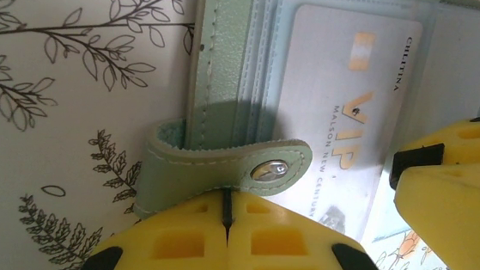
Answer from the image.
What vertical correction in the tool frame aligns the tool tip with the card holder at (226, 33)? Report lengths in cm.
Move 5cm up.
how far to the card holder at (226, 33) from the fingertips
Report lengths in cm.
5cm in a straight line.
